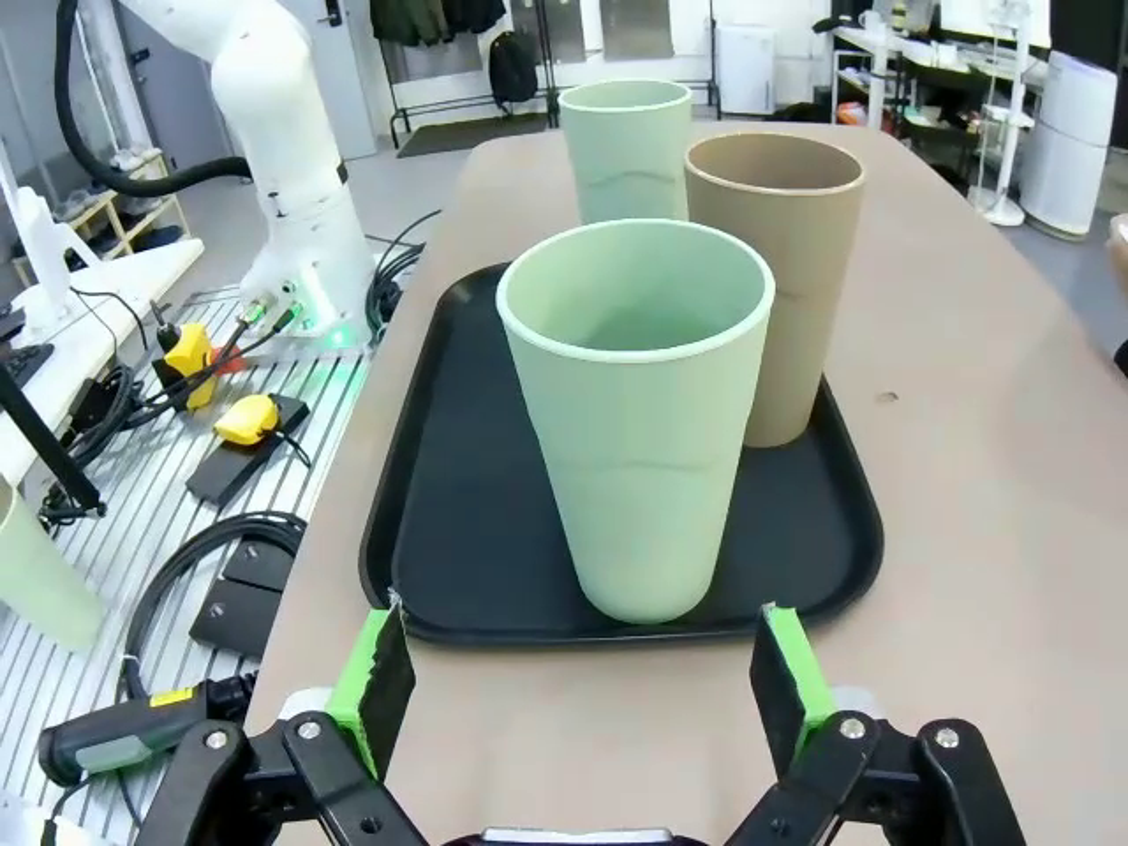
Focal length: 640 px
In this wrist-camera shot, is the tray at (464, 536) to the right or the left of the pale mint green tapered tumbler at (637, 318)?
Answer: Left
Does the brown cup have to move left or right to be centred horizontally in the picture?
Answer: Left
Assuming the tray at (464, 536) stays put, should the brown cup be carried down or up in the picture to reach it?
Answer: Down
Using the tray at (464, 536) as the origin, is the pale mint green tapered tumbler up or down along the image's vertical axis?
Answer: Up
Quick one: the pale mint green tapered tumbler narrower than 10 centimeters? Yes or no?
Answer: Yes
